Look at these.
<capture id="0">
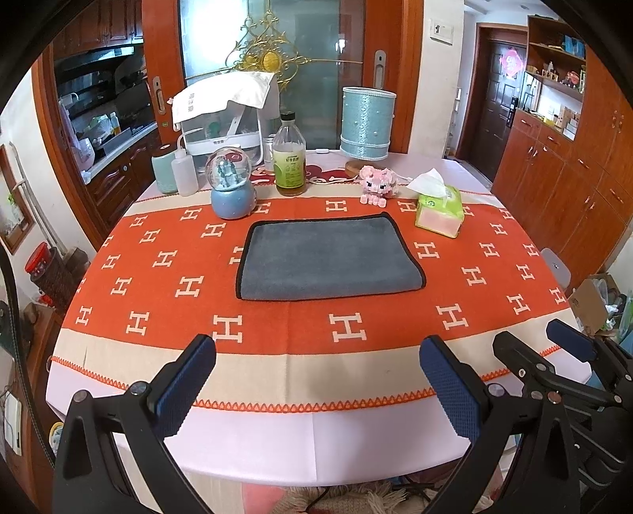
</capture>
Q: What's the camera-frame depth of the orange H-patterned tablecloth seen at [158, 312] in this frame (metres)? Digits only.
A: 0.343
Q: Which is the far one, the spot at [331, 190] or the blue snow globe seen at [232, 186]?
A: spot at [331, 190]
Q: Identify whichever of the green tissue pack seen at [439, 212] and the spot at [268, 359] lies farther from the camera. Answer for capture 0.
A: green tissue pack seen at [439, 212]
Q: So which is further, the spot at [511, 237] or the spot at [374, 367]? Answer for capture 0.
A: spot at [511, 237]
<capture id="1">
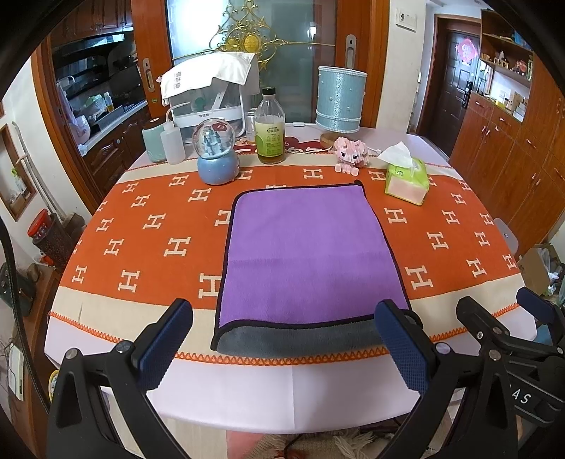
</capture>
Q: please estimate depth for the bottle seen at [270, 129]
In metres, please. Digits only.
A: 0.460
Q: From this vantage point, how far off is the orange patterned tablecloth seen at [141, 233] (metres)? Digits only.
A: 0.398
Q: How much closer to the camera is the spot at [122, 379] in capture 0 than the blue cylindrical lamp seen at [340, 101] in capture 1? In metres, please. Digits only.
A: 0.216
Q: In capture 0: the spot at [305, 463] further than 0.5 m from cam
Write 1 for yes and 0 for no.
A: 0
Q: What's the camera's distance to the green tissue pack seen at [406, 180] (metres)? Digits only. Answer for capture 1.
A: 0.412
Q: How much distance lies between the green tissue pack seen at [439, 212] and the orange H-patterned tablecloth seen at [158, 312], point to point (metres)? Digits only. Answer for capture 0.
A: 0.558
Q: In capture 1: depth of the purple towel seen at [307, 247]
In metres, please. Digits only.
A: 0.362
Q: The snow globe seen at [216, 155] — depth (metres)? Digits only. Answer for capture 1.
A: 0.438
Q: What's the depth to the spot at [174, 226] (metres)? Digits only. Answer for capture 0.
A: 0.496
